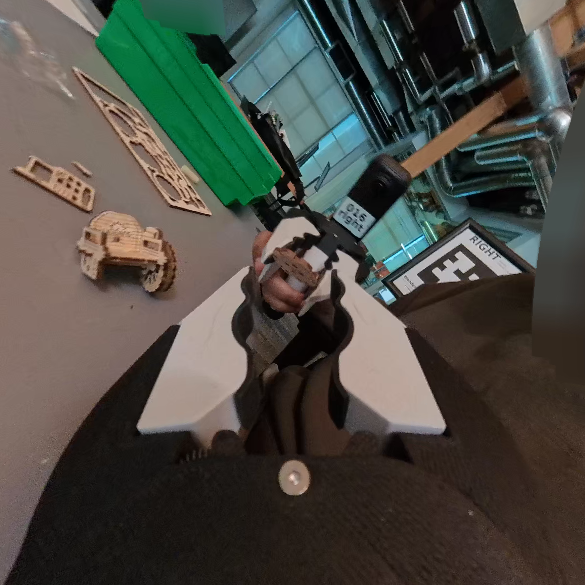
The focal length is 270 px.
Input: Could you work out the distance between the surface at (296, 295) and the surface at (249, 289) in meters? Round it.
Output: about 0.15 m
Input: Could you work out the distance between the surface at (157, 68) and the surface at (519, 431) in meters? Round it.
Output: about 0.56 m
Input: Could you work out the distance between the surface at (525, 99) and the surface at (29, 473) in meters? Round it.
Output: about 3.64 m
